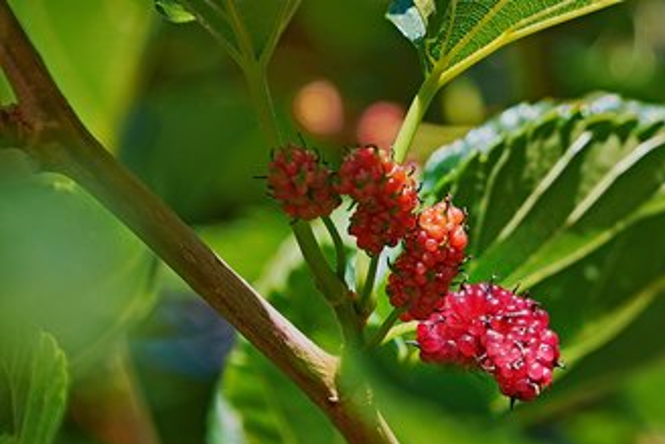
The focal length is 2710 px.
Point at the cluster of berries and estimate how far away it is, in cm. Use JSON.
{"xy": [426, 266], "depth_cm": 38.4}
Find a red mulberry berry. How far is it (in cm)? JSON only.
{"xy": [493, 339], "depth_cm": 38.6}
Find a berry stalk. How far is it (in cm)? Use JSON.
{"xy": [327, 280], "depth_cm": 37.5}
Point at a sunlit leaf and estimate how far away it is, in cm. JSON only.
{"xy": [595, 207], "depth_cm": 46.6}
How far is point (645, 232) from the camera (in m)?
0.48
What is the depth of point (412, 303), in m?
0.38
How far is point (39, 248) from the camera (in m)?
0.47
